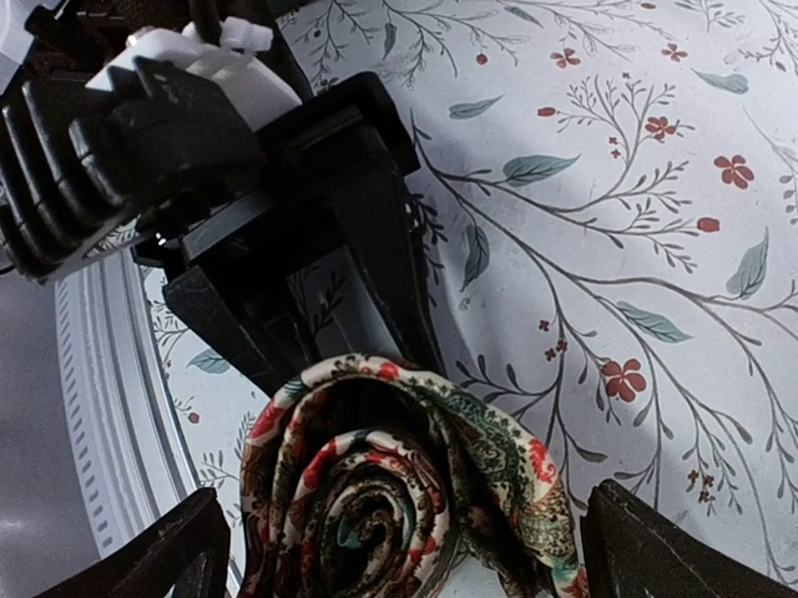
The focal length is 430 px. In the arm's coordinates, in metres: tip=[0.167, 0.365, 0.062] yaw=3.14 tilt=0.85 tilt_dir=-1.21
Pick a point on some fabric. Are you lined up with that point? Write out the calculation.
Fabric: pixel (375, 464)
Going straight down, the gripper lands at: (406, 513)
Gap right in the picture ~ -0.006 m
Gap up in the picture ~ 0.012 m
Picture right, in the arm's axes = (cos(yaw), sin(yaw)) = (cos(3.14), sin(3.14)) = (-1.000, 0.002)
Picture up, in the arm's axes = (-sin(yaw), cos(yaw)) = (-0.002, -1.000)
Move = gap right * picture right + gap up * picture up = -0.006 * (-1.000, 0.002) + 0.012 * (-0.002, -1.000) = (0.006, -0.012) m
Goal = tip + move = (0.167, 0.365) + (0.006, -0.012) = (0.173, 0.353) m
Length of the move = sqrt(0.006**2 + (-0.012)**2) = 0.013 m
Lined up (within 0.02 m)? 0.013 < 0.02, so yes
